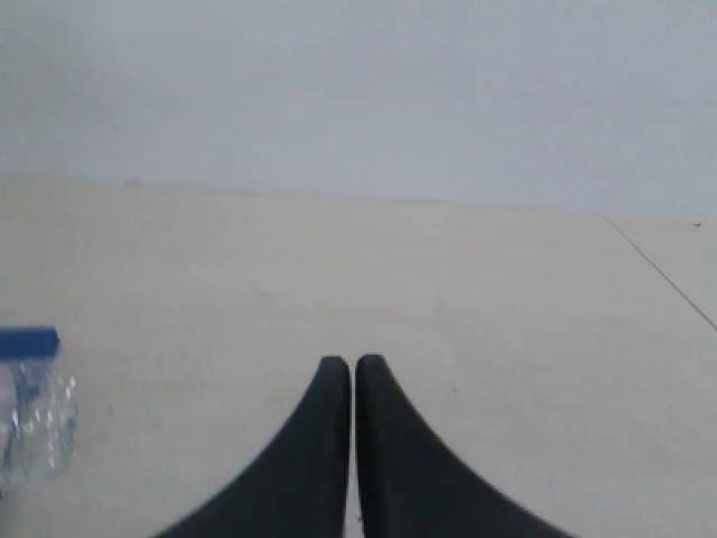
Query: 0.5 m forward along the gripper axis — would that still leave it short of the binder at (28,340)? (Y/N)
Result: N
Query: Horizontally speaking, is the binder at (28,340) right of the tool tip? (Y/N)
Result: N
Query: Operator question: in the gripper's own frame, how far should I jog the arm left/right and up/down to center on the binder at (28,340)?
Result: left: 0.238 m and down: 0.137 m
